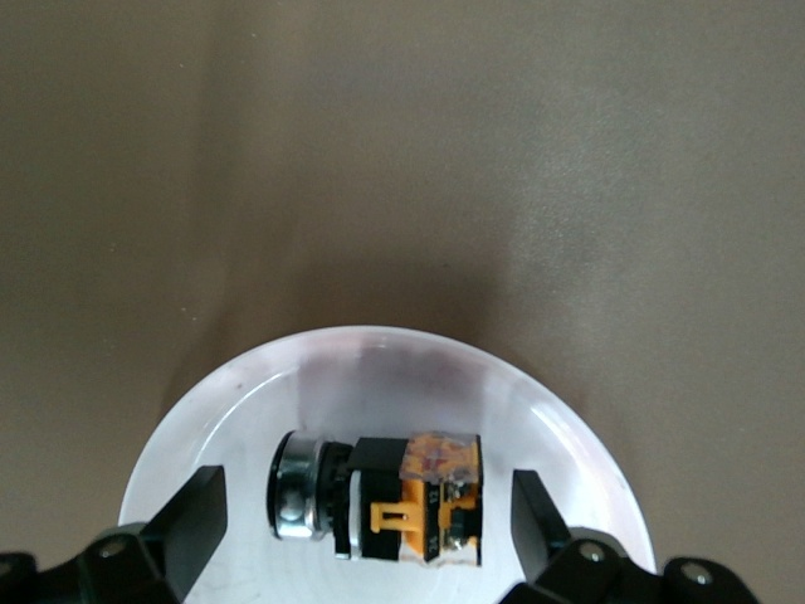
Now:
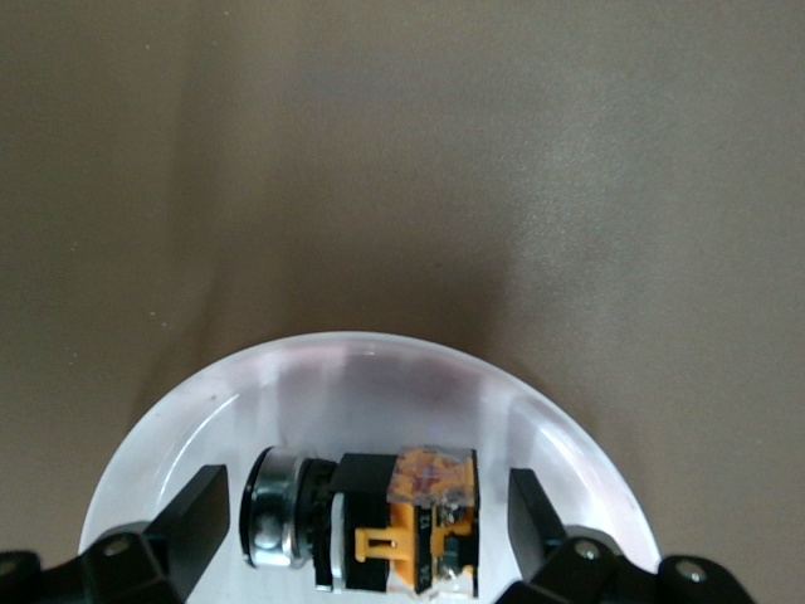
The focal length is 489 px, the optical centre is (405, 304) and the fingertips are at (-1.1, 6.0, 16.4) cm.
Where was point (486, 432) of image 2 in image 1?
[489, 419]
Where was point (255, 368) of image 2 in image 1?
[278, 359]
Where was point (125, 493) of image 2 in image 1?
[159, 477]
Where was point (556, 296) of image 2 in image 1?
[554, 294]
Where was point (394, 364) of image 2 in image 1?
[405, 356]
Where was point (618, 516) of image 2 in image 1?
[609, 494]
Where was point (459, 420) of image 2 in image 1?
[465, 408]
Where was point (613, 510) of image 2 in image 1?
[604, 488]
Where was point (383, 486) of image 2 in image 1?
[396, 465]
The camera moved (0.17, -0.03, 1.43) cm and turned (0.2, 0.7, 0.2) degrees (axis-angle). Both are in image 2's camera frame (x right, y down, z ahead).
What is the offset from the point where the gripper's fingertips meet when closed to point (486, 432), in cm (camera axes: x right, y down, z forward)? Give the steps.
In image 1: (489, 419)
Lens distortion: small, but there's too little parallax to triangulate reliably
Depth by eye ≈ 15.4 cm
Right of the camera = (x - centre x) * depth / focal length = (486 - 405) * 15.4 / 489 = 2.6 cm
Down from the camera = (y - centre y) * depth / focal length = (432 - 304) * 15.4 / 489 = 4.0 cm
Offset = (right, down, depth) - fingertips = (2.6, 4.0, 15.4) - (-1.1, 6.0, 16.4) = (3.7, -2.0, -1.0) cm
Between the fingers? no
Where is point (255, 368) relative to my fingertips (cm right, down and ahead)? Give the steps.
In image 1: (278, 359)
Lens distortion: small
Without the rotation = (278, 359) rotated by (-0.2, -0.7, -0.2) degrees = (272, 361)
Disparity in x = 272 - 255 = 17 px
Pixels from centre = 272 - 405 = -133 px
Depth = (focal length * move right - pixels from centre * move ahead) / disparity = (489 * 0.17 - (-133) * 1.43) / 17 = (83.13 - (-190.19)) / 17 = 273.32 / 17 = 16.1 cm
Right of the camera = (x - centre x) * depth / focal length = (255 - 405) * 16.1 / 489 = -4.9 cm
Down from the camera = (y - centre y) * depth / focal length = (368 - 304) * 16.1 / 489 = 2.1 cm
Offset = (right, down, depth) - fingertips = (-4.9, 2.1, 16.1) - (-1.1, 6.0, 16.4) = (-3.8, -3.9, -0.3) cm
Between the fingers? no
